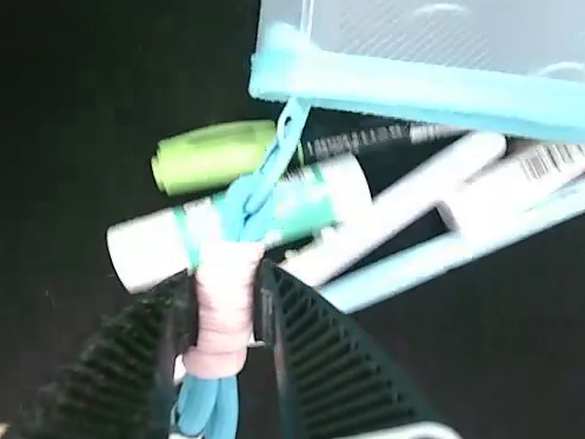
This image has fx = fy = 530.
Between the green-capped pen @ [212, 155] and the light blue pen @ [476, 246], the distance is 10 centimeters.
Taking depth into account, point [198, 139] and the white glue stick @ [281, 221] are 4 centimeters apart.
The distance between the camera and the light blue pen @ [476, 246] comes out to 19 centimeters.
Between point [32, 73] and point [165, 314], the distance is 10 centimeters.
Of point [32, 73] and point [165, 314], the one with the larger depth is point [32, 73].
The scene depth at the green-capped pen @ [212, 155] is 17 centimeters.
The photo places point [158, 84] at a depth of 17 centimeters.
